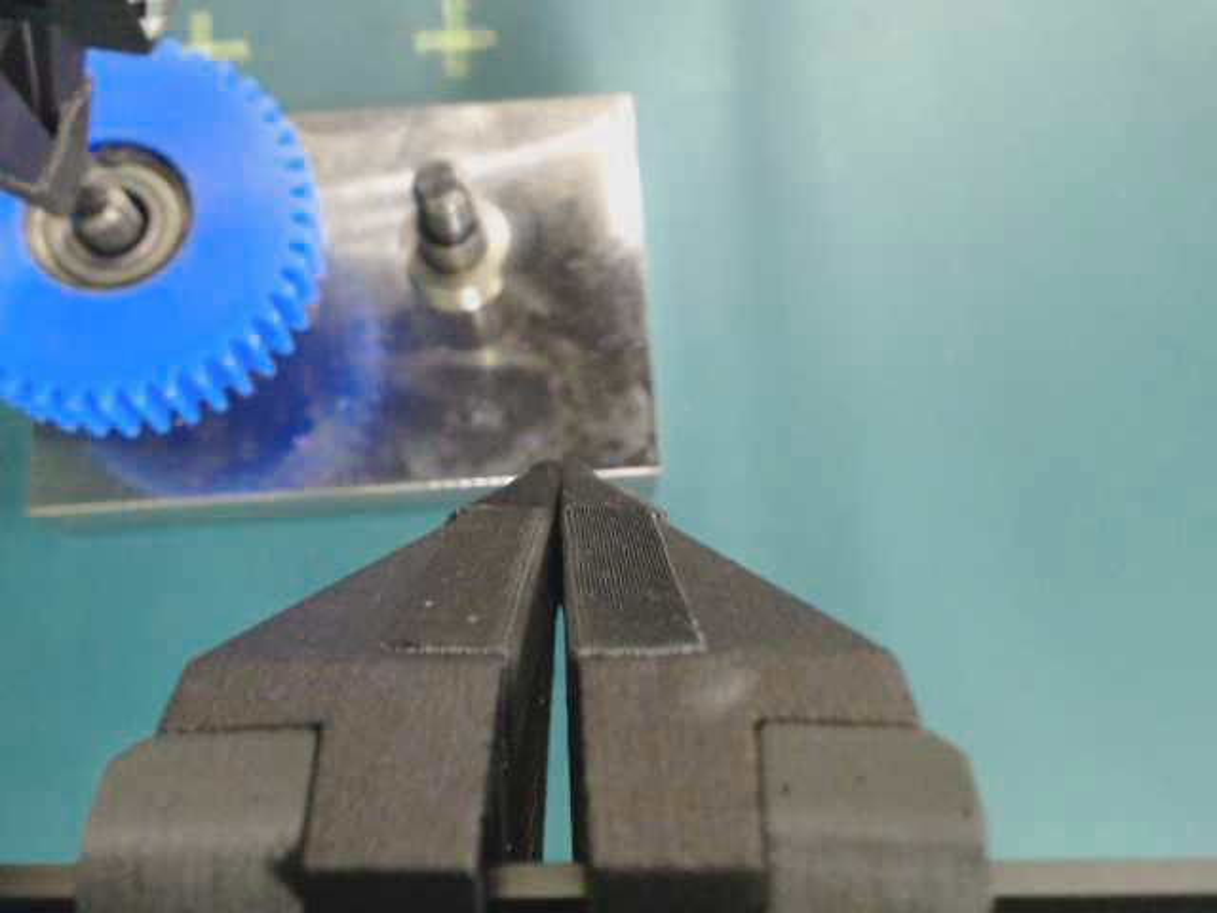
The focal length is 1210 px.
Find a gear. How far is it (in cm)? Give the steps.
Position in the image: (120, 350)
Opposite edges: (161, 44), (161, 432)
Size in the image = 432 - 44 = 388 px
Actual size ≈ 8.4 cm
Depth = focal length * actual size / size in the image = 1210 * 8.4 / 388 = 26.2 cm
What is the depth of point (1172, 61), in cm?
34.4
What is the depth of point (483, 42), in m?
0.345
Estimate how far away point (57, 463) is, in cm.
28.9
